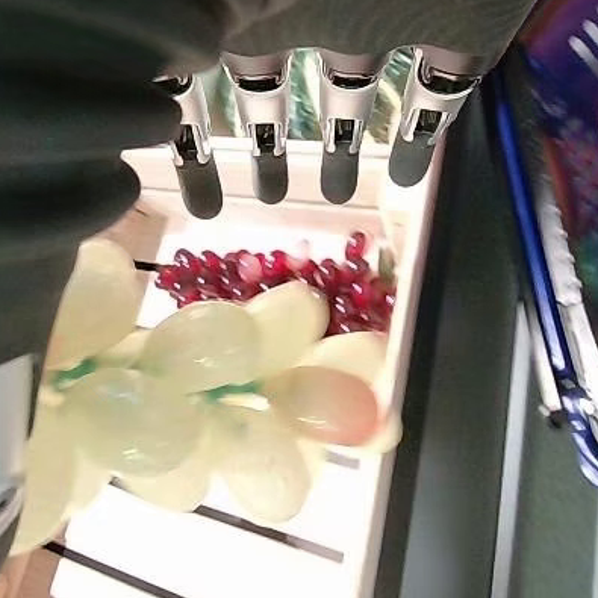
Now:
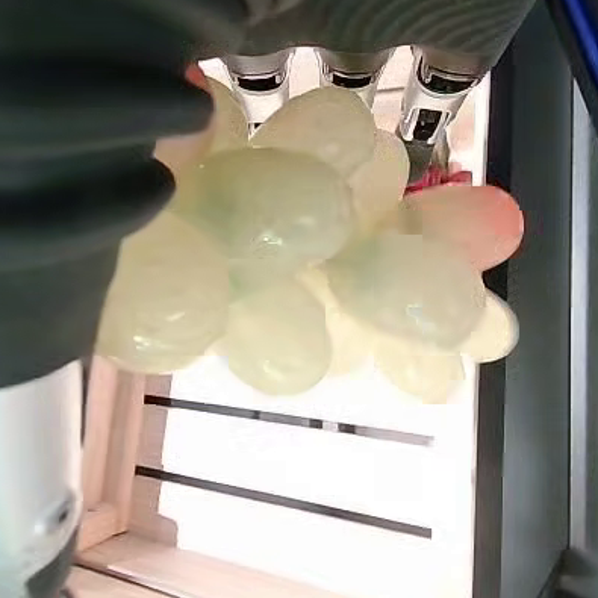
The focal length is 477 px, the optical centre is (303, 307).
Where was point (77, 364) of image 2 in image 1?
on the gripper
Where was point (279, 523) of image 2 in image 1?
out of view
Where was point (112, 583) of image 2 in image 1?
out of view
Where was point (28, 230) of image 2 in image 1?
on the gripper
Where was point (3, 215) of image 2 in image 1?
on the gripper
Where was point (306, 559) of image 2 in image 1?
out of view
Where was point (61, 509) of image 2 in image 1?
on the gripper
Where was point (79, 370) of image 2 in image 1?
on the gripper
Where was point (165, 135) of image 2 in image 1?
on the gripper
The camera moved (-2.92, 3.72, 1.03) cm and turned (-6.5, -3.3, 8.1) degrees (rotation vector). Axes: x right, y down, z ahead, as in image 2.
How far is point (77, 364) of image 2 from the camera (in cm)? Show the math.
Match in image 1: it moves with the camera, so can't triangulate
Depth: about 6.2 cm
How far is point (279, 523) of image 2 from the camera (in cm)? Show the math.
Match in image 1: out of view, so can't triangulate
Depth: about 44.4 cm
